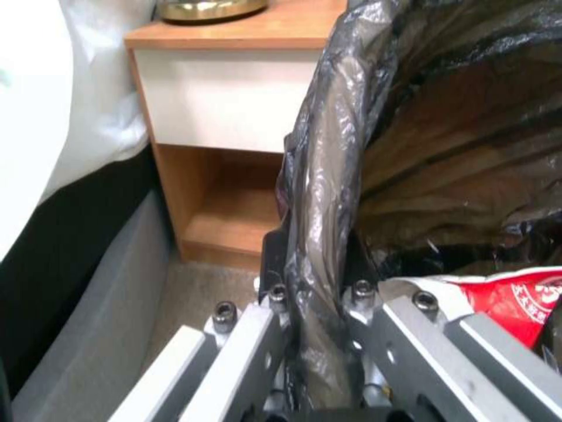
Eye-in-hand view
At what distance from the camera does the spot at <424, 163> appear?
A) 43.9 centimetres
B) 19.4 centimetres
C) 29.2 centimetres
B
Pick the farther one: the spot at <297, 76> or the spot at <403, 159>.
A) the spot at <403, 159>
B) the spot at <297, 76>
B
Depth of the spot at <240, 207> from the viewer?
A) 162.0 centimetres
B) 80.8 centimetres
B
What is the Euclidean distance between the spot at <139, 275> and the spot at <297, 76>?
A) 74.8 centimetres
B) 126.6 centimetres
C) 44.2 centimetres
C
Check whether the spot at <139, 275> lies at a greater depth than the spot at <318, 274>.
A) No
B) Yes
B
Please compute the straight-line distance between the spot at <438, 43> and the spot at <318, 274>.
A) 7.5 centimetres
B) 10.8 centimetres
B
Compute the depth of the spot at <438, 43> in camera coordinates.
A) 7.0 centimetres
B) 13.7 centimetres
C) 3.6 centimetres
B
